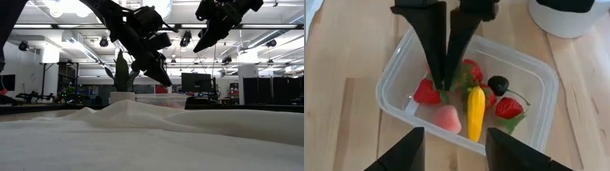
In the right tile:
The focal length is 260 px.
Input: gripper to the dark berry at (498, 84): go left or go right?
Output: right
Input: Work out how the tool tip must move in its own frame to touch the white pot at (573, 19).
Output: right by 17.5 centimetres, up by 2.9 centimetres, forward by 26.9 centimetres
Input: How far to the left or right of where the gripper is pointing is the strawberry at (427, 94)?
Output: left by 2.2 centimetres
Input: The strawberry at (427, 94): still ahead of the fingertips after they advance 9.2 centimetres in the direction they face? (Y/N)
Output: Y
